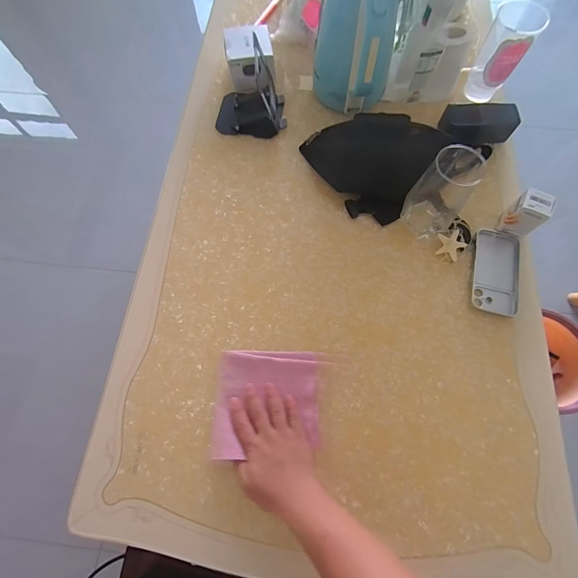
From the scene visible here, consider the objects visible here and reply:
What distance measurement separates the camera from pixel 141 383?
490 mm

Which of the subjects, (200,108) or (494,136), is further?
(200,108)

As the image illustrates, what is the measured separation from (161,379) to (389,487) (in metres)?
0.365

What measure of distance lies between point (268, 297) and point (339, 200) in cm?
24.1

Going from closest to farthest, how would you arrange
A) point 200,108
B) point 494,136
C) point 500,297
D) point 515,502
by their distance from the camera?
point 515,502, point 500,297, point 494,136, point 200,108

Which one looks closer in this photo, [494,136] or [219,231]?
[219,231]

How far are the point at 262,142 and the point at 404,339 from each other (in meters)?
0.495

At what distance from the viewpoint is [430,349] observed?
0.501 m

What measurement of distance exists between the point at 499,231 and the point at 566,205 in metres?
1.366

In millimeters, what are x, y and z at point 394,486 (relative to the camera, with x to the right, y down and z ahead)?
(145, 270, 433)

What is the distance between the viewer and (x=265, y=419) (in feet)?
1.445

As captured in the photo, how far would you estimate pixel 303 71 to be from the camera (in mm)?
773

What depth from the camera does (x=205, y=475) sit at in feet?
1.444

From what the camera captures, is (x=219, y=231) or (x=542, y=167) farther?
(x=542, y=167)

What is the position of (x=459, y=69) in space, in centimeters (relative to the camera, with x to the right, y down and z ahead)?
(35.6, -46.0, 66.2)

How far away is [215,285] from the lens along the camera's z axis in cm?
55.0

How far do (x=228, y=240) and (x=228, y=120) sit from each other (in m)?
0.298

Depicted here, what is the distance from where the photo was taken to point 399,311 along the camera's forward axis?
525 millimetres

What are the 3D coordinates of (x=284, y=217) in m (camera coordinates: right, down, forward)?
(-0.008, -0.137, 0.602)

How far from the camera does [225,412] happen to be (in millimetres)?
459

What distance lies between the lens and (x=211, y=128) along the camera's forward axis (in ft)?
2.306

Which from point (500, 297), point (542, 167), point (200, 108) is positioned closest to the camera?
point (500, 297)

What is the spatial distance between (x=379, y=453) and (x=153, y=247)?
506 mm
